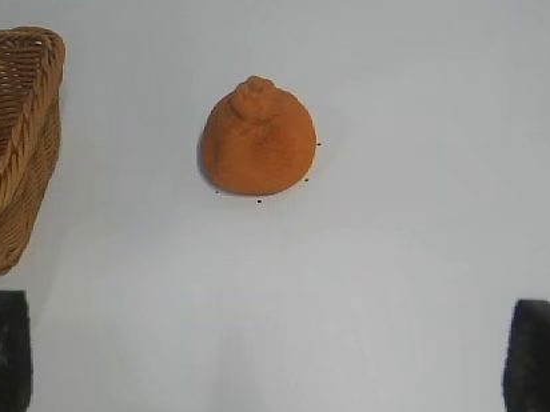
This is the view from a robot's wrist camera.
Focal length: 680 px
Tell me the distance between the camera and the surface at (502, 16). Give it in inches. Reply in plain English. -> It's roughly 23.1 inches from the lens.
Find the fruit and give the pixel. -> (259, 140)
